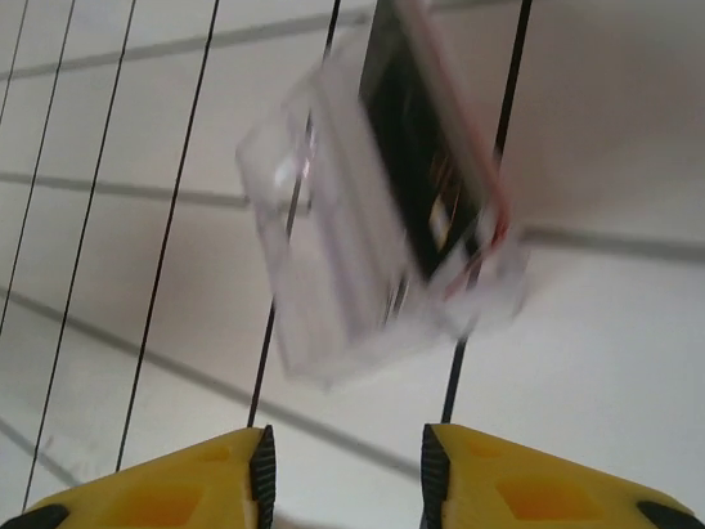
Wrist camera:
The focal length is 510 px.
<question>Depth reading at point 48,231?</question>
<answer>39.9 cm</answer>
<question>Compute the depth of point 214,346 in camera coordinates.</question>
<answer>27.6 cm</answer>
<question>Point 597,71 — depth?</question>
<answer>18.8 cm</answer>
